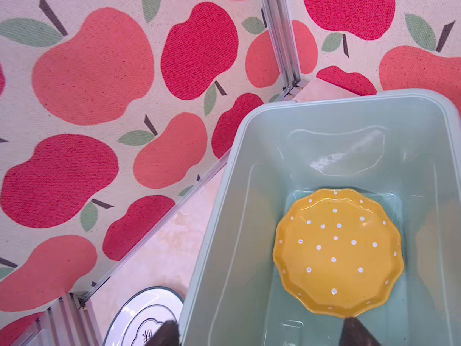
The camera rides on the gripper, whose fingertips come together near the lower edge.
[request] What depth would a depth sensor at the camera report for the plastic bin at pixel (207,246)?
[reply] 0.277 m
[request] What's the straight-line gap from fingertip to the yellow dotted plate at pixel (338,252)?
[reply] 0.337 m
[request] Is the plastic bin at pixel (207,246) leftwards compared to the claw? Yes or no?
[reply] yes
